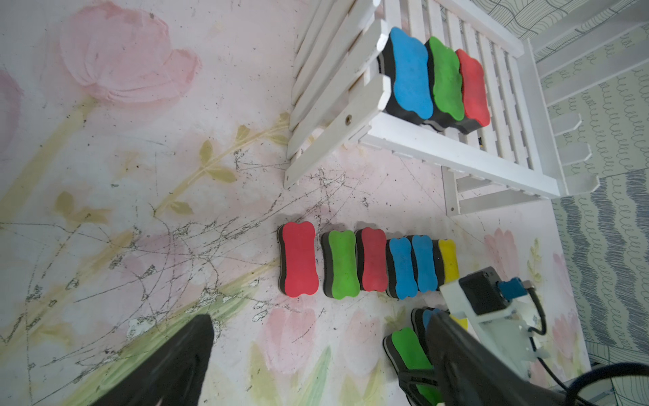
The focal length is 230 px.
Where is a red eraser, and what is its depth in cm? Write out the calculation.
Position in the image: (296, 235)
Edges: (281, 260), (315, 259)
Size in pixels = sqrt((315 - 281)^2 + (260 - 259)^2) = 34 px
Real size: about 3.6 cm
Distance = focal length * real size / size in pixels = 230 * 3.6 / 34 = 24.4 cm
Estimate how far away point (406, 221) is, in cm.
34.3
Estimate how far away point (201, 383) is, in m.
0.088
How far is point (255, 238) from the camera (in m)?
0.243
